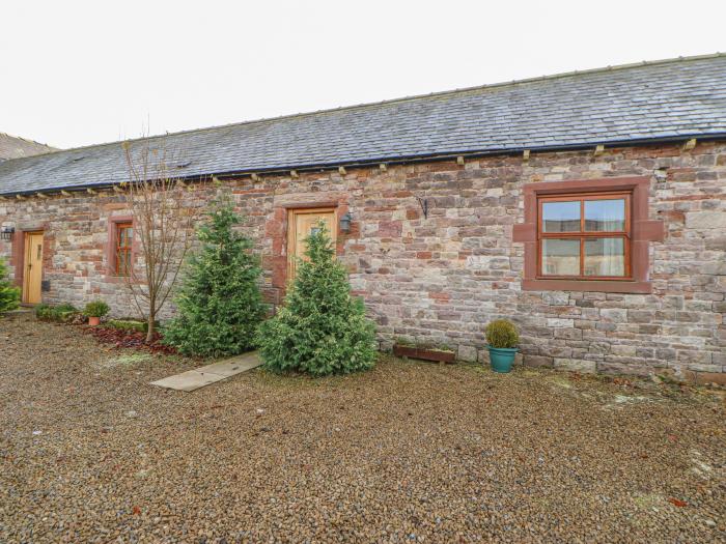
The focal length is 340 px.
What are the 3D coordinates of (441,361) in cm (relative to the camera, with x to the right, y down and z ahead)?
(129, 147, 564)

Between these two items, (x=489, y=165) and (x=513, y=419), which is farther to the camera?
(x=489, y=165)

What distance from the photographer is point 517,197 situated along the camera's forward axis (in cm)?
565

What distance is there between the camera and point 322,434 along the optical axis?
3.18 meters

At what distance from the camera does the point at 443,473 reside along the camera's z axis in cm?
260

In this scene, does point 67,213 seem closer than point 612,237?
No

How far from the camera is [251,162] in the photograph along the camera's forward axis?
24.9 ft

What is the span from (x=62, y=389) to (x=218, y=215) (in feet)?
10.8

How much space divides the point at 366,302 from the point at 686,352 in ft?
15.8

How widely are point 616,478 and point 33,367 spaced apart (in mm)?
7188

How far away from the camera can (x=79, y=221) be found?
29.8 ft

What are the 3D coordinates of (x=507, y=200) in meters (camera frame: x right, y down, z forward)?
(2.40, -1.19, 5.69)

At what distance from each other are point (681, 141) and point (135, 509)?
7383 mm

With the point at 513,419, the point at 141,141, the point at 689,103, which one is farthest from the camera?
the point at 141,141

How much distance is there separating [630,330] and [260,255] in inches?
259

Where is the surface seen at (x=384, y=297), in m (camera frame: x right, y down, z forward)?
(0.39, 0.48, 6.35)

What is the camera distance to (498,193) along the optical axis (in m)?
5.74

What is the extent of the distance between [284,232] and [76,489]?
5.29 meters

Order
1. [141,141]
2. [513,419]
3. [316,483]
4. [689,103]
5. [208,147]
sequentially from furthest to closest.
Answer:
[141,141]
[208,147]
[689,103]
[513,419]
[316,483]

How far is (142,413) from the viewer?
11.8 feet

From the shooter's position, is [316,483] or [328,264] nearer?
[316,483]

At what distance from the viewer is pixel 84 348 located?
20.3 feet

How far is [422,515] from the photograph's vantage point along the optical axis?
213cm
